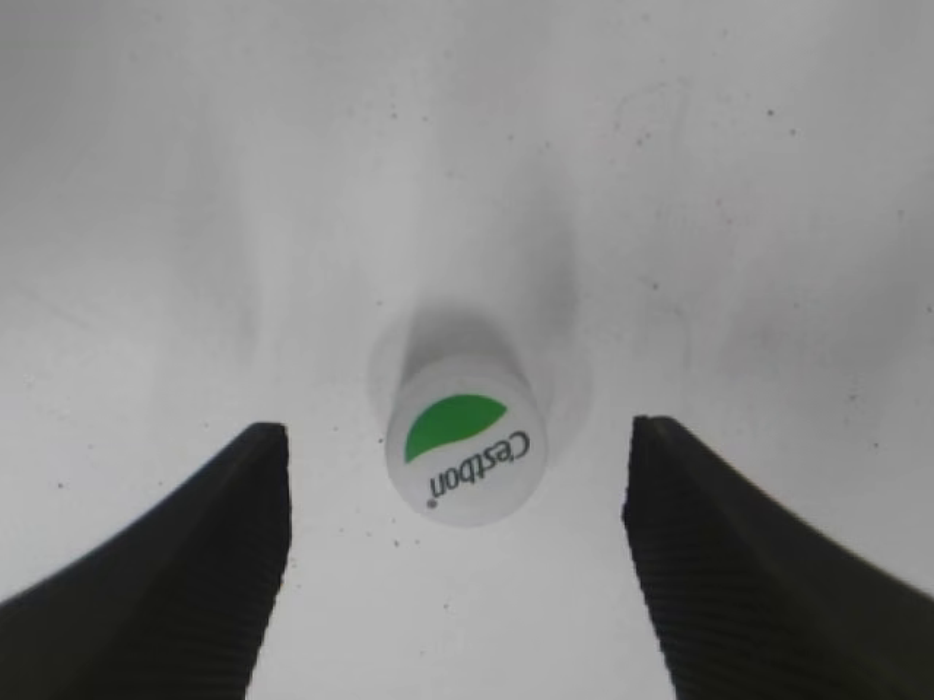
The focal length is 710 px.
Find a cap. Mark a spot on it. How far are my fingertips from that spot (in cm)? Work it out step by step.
Where the fingertips would meet: pixel (463, 473), depth ≈ 12.1 cm
Cap: pixel (464, 451), depth ≈ 13.0 cm
Forward = object depth − fingertip depth = 13.0 − 12.1 = 0.9 cm
Right of the fingertips ≈ 0.0 cm
Down from the fingertips ≈ -0.2 cm
Distance = √(forward² + right² + down²) = √(0.9² + 0.0² + (-0.2)²) = 0.9 cm
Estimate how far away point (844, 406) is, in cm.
14.1
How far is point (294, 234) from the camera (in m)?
0.131
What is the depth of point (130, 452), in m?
0.140
